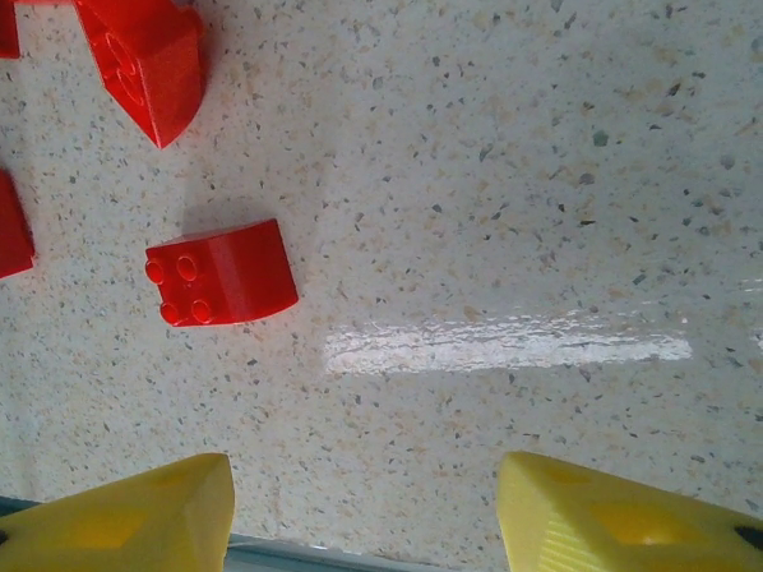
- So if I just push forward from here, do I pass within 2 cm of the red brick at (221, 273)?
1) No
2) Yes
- 1) No
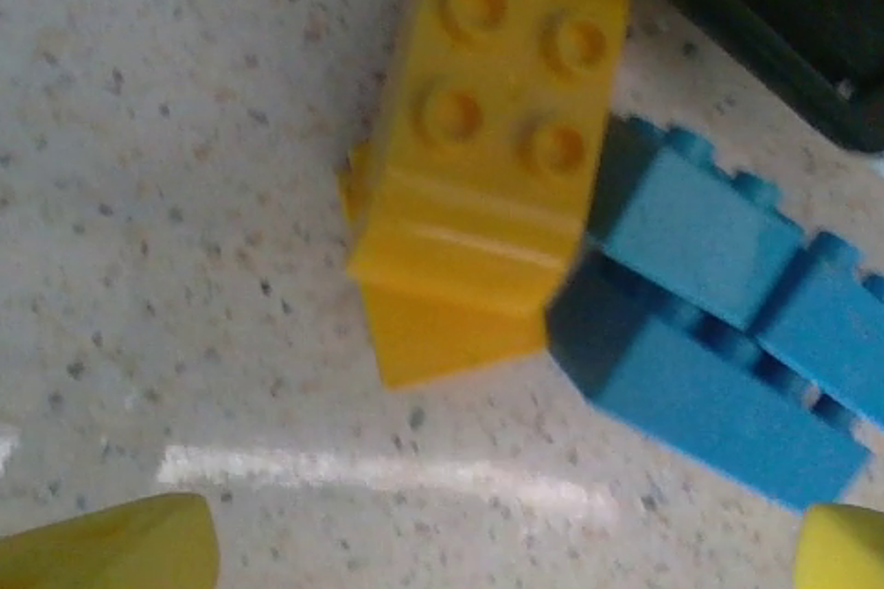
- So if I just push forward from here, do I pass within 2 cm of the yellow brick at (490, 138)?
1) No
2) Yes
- 1) No
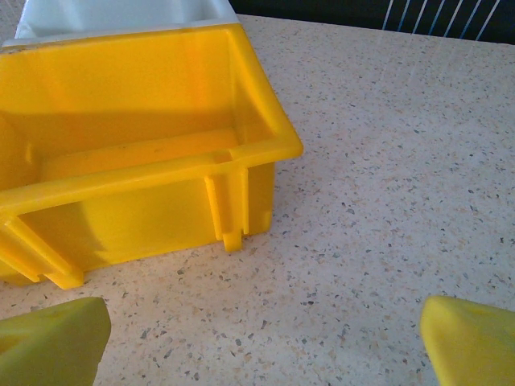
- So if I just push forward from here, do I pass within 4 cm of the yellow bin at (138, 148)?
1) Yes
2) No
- 2) No
